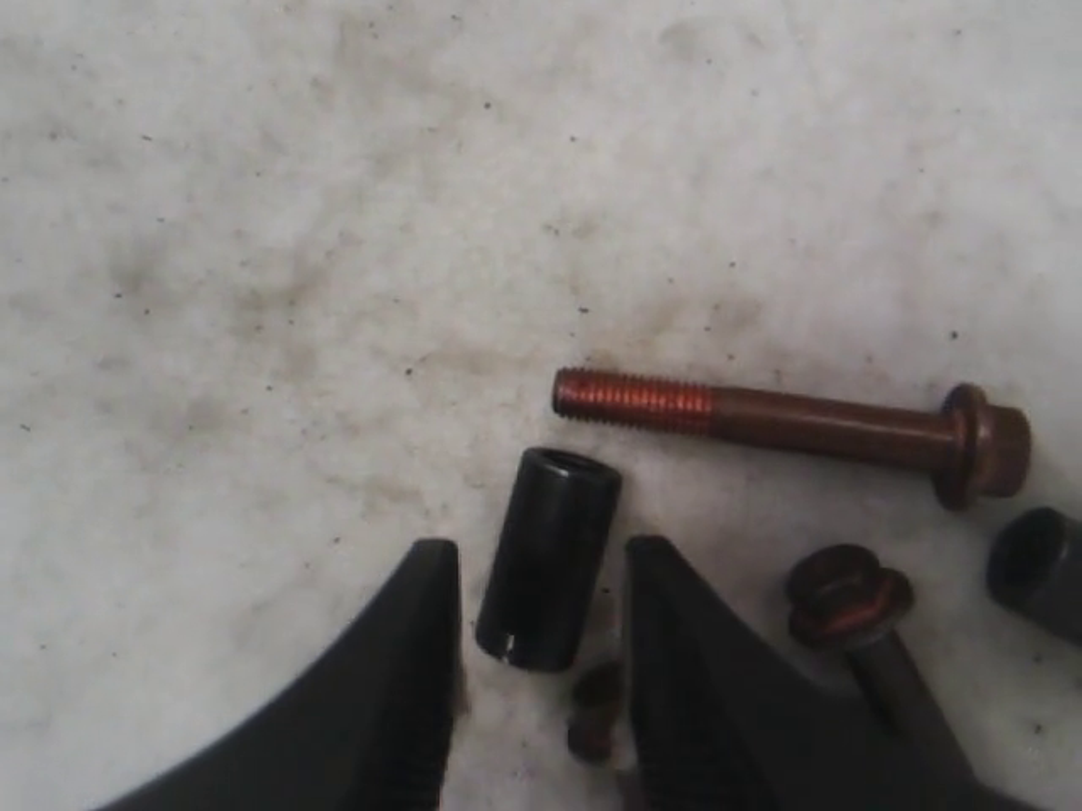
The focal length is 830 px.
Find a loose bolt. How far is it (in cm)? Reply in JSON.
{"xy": [795, 424], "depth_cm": 13.4}
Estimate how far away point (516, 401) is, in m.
0.147
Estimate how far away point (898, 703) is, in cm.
13.4
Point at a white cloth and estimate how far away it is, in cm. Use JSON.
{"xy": [252, 252], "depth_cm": 15.0}
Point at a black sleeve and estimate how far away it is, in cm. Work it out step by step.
Location: (558, 507)
Edge pixels: (518, 668), (576, 455)
Size in pixels = √((576 - 518)² + (668 - 455)²) = 221 px
Physical size ≈ 3.6 cm
Depth = focal length · physical size / size in pixels = 830 · 3.6 / 221 = 13.5 cm
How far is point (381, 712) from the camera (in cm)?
7.3
